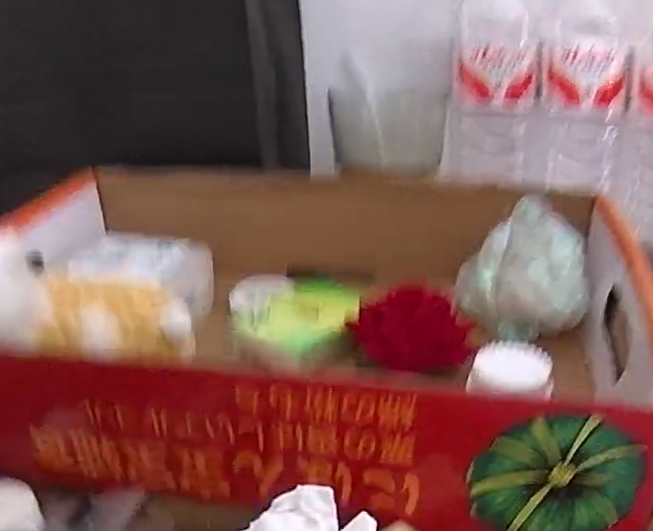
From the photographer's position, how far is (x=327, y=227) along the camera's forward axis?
43.4cm

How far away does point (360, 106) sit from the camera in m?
0.504

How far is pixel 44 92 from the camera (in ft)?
1.589

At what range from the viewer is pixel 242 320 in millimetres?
359

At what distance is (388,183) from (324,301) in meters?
0.089

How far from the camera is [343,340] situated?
0.351 meters

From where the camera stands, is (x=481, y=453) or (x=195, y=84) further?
(x=195, y=84)

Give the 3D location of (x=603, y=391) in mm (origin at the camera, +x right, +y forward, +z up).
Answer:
(129, 308, -54)

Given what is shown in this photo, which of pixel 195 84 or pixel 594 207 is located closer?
pixel 594 207

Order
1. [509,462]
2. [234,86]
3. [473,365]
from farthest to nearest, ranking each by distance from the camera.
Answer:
[234,86] → [473,365] → [509,462]

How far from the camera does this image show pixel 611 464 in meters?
0.202

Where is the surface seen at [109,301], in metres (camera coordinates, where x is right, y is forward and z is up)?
(-0.094, 0.301, -0.014)

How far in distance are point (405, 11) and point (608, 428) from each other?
0.393m

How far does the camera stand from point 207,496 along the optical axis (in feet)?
0.813

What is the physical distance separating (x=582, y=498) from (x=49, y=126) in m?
0.439

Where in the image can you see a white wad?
[7,518]

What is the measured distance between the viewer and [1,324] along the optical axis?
0.801ft

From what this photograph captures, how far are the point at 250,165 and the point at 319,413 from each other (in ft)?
0.895
